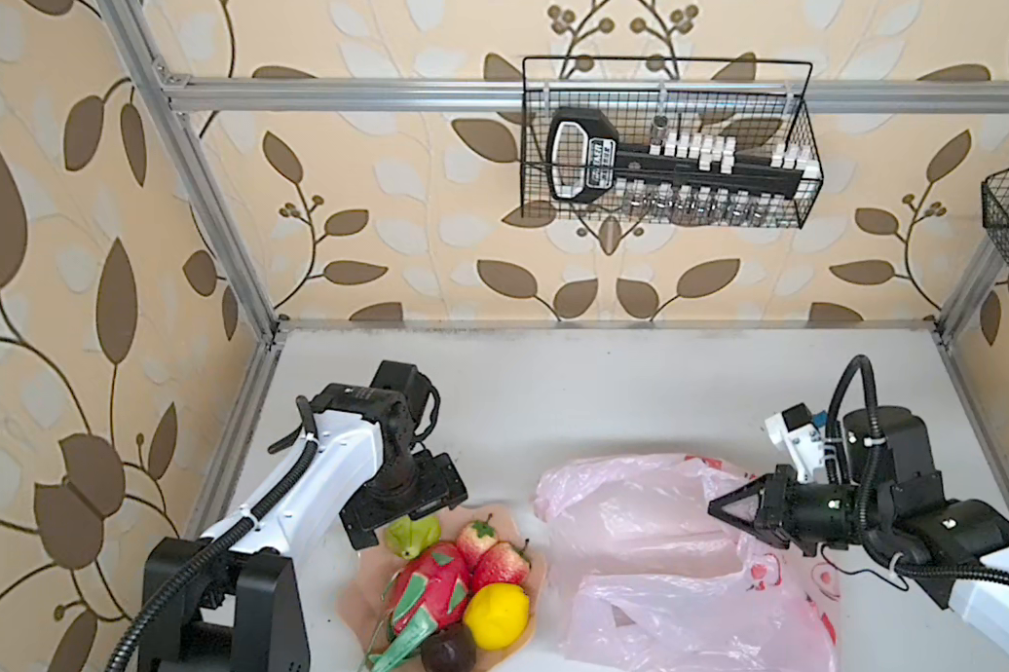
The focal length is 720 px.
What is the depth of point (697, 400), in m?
1.213
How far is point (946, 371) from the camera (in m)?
1.165
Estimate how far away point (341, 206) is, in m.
1.088
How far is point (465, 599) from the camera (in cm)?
85.0
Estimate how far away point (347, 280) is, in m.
1.198
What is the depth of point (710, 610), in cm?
70.2
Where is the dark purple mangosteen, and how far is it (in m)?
(448, 653), 0.784 m
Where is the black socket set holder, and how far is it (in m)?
(587, 161), 0.855 m
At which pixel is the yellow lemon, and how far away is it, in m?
(497, 616), 0.826 m
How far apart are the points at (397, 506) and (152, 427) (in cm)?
42.6
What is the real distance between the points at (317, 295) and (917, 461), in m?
0.971
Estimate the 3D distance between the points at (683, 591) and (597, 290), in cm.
63.3
